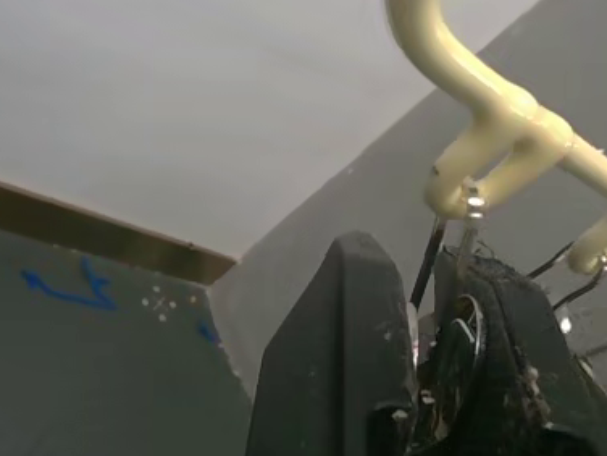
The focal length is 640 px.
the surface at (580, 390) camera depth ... 7 cm.
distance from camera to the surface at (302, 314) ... 8 cm.
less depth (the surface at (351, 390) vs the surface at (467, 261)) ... The surface at (351, 390).
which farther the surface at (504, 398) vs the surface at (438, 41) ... The surface at (438, 41).
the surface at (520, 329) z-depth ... 7 cm.
